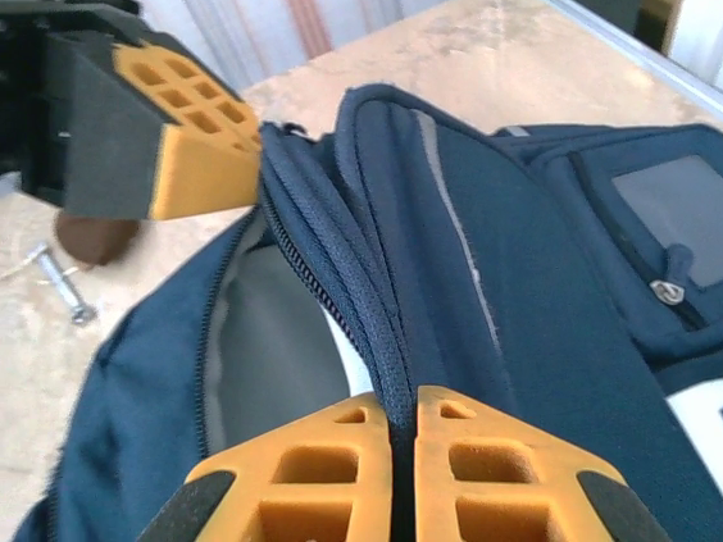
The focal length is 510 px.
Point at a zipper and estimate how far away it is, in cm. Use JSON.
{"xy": [669, 292], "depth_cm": 27.0}
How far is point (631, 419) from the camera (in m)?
0.22
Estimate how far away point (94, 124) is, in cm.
16.1
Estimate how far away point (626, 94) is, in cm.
45.8
